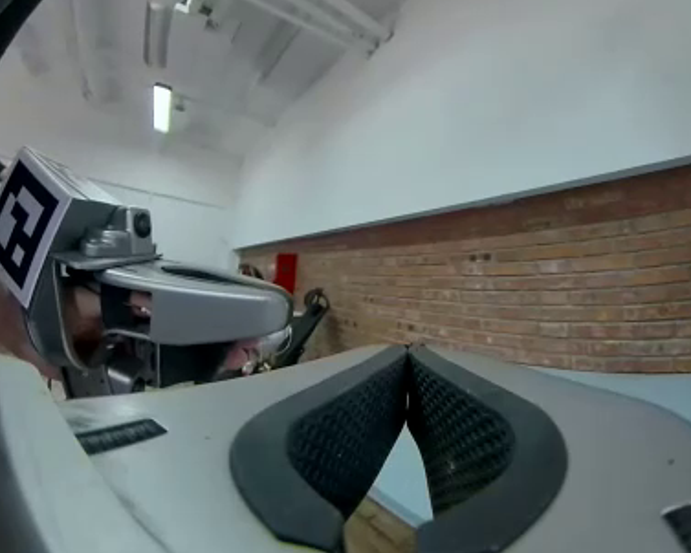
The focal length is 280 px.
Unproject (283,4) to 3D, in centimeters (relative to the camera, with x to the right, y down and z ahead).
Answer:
(-55.7, -183.0, 139.3)

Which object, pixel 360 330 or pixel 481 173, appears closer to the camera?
pixel 481 173

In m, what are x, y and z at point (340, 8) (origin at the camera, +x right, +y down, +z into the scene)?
(-0.135, -1.720, 1.314)

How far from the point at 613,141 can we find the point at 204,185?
5.416 metres

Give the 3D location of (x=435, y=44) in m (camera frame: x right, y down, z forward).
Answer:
(0.445, -1.261, 1.126)

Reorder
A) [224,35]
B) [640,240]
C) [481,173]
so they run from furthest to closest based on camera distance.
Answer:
[224,35] > [481,173] > [640,240]

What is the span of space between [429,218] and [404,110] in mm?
644

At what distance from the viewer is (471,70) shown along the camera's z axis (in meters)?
0.946

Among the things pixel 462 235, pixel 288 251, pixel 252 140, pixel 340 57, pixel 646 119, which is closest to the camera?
pixel 646 119

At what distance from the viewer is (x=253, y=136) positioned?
399.4 cm

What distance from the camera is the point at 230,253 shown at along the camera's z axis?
499.0cm

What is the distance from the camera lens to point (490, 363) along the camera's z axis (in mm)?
91

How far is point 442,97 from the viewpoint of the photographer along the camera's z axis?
1.105m

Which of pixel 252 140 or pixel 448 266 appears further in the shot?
pixel 252 140

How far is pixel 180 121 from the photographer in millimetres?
3630

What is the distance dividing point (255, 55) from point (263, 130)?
62.91 inches

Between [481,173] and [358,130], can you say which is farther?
[358,130]

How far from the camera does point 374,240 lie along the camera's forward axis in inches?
68.41

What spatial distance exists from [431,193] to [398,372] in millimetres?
1205

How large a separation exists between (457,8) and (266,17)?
1.651 m

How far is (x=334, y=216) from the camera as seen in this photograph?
192.2 centimetres

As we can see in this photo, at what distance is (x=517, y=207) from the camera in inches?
37.37

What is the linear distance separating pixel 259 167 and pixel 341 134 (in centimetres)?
235.7
